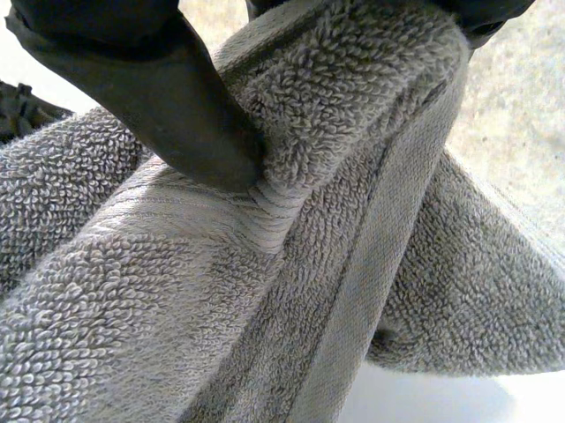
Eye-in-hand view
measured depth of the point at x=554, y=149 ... 0.49 meters
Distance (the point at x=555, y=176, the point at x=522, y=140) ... 0.07 meters
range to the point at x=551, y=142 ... 0.49 meters
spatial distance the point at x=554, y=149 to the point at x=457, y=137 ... 0.13 meters
